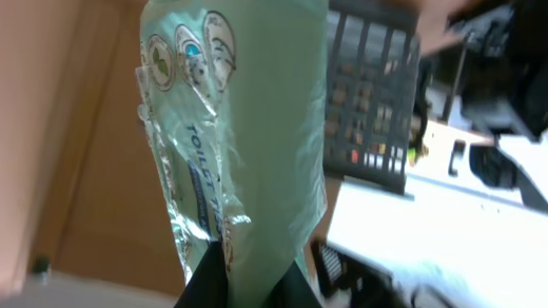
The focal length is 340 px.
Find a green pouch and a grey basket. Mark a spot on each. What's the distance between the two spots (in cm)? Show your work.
Green pouch: pixel (231, 73), depth ≈ 7.0 cm
Grey basket: pixel (374, 53), depth ≈ 49.7 cm
Gap in the image plane ≈ 21.1 cm
Depth gap = 49.7 - 7.0 = 42.7 cm
Total distance = √(gap in the image plane² + depth gap²) = √(21.1² + 42.7²) = 47.6 cm
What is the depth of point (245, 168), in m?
0.071
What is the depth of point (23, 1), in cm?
67.1
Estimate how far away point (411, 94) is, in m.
0.500
